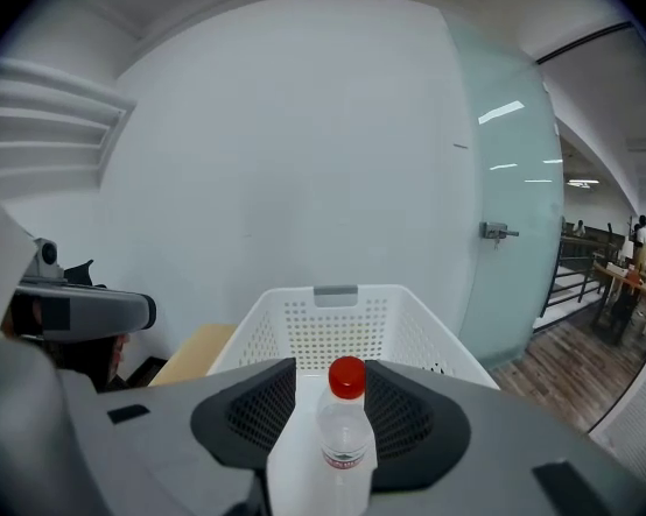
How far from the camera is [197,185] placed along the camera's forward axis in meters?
0.747

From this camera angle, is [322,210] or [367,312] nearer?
[367,312]

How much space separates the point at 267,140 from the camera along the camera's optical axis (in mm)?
695

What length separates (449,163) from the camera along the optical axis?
679 millimetres

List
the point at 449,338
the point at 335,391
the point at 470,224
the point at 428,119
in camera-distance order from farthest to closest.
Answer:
the point at 470,224 → the point at 428,119 → the point at 449,338 → the point at 335,391

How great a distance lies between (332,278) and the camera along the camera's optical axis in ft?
2.747

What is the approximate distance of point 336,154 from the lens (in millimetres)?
703

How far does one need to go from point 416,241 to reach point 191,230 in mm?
1124

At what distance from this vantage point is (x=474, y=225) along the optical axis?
2.428ft

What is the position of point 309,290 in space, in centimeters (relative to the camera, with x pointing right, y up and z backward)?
(-2.4, -5.9, -31.4)

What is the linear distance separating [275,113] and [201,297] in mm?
1019

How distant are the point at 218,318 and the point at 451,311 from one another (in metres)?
1.370

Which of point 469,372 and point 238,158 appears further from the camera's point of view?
point 238,158

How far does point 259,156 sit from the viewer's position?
0.713 metres

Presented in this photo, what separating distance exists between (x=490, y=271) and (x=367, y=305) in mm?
886

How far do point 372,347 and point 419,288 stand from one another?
0.637 metres

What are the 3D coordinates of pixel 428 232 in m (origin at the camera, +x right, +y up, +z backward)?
(0.500, 0.129, -0.764)

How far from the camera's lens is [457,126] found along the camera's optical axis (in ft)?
2.060

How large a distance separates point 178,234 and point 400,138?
3.899 ft

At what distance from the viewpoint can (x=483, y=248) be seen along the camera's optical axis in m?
0.679

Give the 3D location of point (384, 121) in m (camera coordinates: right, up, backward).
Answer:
(0.261, 0.605, -0.655)

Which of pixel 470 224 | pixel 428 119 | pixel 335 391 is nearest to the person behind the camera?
pixel 335 391

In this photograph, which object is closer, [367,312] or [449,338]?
[449,338]
